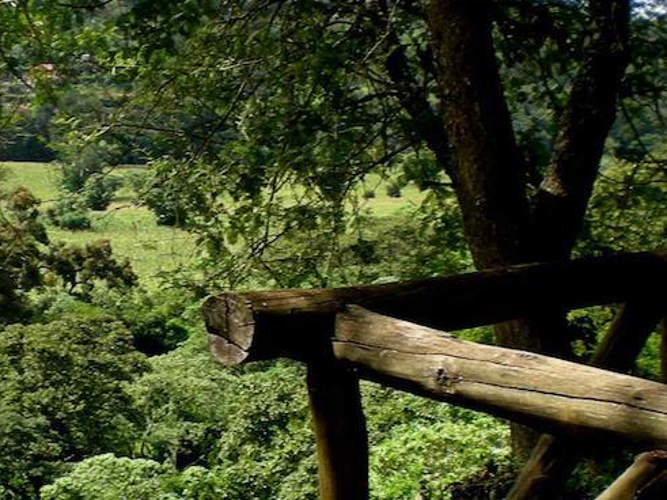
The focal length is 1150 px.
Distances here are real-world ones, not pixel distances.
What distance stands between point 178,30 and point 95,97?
774mm

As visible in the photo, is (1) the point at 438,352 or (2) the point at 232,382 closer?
(1) the point at 438,352

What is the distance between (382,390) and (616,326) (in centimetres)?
1001

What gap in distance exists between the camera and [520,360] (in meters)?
2.20

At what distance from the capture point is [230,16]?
6281 millimetres

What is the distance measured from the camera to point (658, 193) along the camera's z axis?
651cm

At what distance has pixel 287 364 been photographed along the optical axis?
14.6 m

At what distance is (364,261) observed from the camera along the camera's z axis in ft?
21.5

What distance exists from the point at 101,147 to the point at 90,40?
764 mm

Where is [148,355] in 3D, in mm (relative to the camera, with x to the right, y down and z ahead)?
(-3878, 2206, 23730)

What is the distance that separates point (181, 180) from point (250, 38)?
0.84 m

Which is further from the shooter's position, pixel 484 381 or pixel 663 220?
pixel 663 220

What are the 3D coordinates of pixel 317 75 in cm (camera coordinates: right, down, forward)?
(-9, -88, 584)

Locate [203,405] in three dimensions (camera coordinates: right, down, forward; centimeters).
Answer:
(-209, 249, 1817)

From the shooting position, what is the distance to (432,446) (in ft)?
31.6

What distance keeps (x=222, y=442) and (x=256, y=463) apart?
1776 mm

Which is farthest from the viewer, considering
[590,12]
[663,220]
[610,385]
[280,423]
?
[280,423]

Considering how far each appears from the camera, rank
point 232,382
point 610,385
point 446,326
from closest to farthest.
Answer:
point 610,385 → point 446,326 → point 232,382

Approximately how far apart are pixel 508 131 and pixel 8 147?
2622mm

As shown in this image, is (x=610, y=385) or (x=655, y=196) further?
(x=655, y=196)

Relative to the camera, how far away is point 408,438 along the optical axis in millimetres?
9991

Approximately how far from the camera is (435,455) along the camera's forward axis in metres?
9.54

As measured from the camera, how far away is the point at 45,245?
2296 cm
